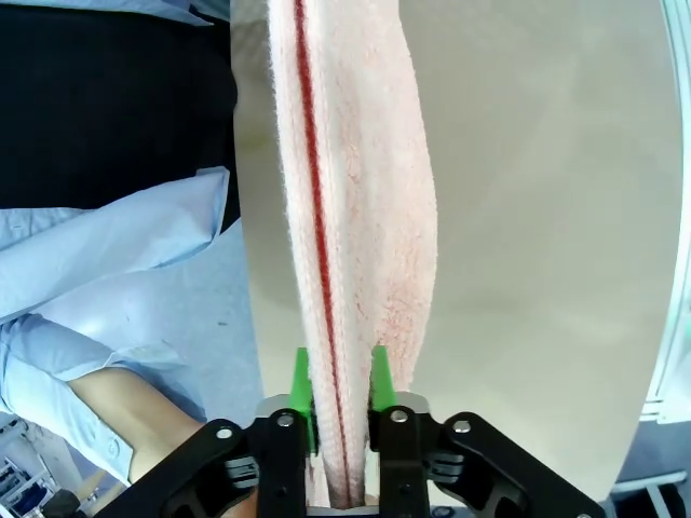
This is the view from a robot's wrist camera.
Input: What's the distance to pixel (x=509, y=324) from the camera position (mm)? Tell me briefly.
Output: Pixel (x=509, y=324) is at a depth of 468 millimeters.
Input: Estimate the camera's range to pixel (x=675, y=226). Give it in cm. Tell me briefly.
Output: In camera coordinates, pixel (x=675, y=226) has a depth of 37.5 centimeters.
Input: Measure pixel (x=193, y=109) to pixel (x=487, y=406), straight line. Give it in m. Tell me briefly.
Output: Taking depth into account, pixel (x=193, y=109) and pixel (x=487, y=406) are 0.556 meters apart.
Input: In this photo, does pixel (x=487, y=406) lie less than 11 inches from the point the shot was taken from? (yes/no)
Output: No
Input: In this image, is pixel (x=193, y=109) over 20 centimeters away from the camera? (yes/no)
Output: Yes
